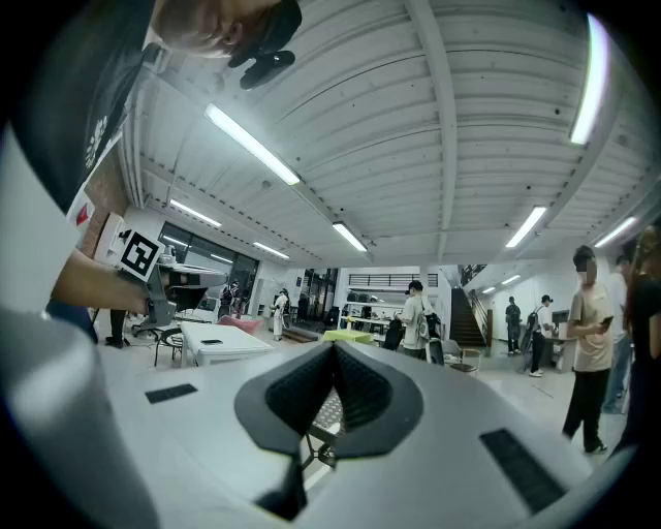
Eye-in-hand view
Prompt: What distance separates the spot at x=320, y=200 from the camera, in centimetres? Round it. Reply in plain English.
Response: In camera coordinates, the spot at x=320, y=200 has a depth of 250 cm.

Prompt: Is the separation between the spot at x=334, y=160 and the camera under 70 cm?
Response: No.

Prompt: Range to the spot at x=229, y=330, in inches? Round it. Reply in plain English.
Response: The distance from the camera to the spot at x=229, y=330 is 55 in.

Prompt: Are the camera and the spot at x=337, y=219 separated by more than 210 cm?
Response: Yes.

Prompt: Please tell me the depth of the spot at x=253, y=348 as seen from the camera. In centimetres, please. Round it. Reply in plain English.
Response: The distance between the lens and the spot at x=253, y=348 is 106 cm.

